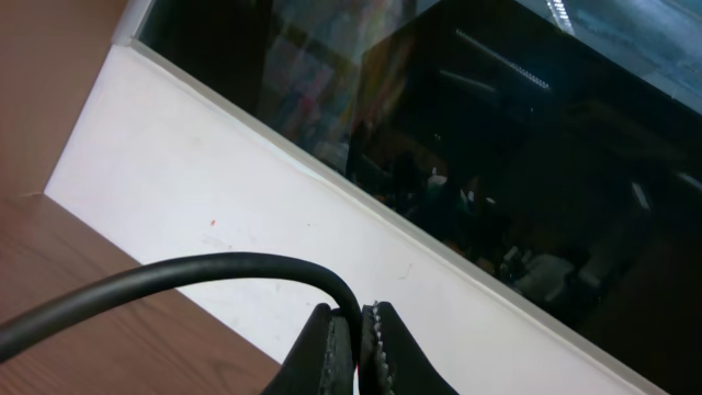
What is the direct line distance between point (418, 162) and point (421, 209), in mm? Digits only. Answer: 86
Report the depth difference of point (86, 135) with respect to point (642, 30). [mm] Digits only. Answer: 156
Camera distance of point (421, 209), in mm? Digits only. Answer: 669
Please estimate how far point (86, 135) lies from point (411, 66). [mm] Digits only. Answer: 676
